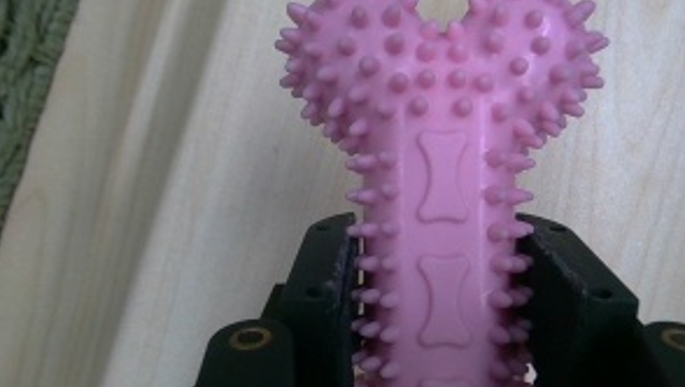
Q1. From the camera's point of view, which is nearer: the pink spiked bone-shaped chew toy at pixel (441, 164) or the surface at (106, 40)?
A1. The pink spiked bone-shaped chew toy at pixel (441, 164)

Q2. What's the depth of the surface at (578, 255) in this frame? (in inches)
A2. 3.1in

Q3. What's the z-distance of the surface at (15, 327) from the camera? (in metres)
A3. 0.153m

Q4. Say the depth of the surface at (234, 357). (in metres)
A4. 0.064m

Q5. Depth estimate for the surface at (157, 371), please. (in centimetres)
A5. 14.8cm

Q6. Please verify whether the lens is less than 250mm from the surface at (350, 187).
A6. Yes

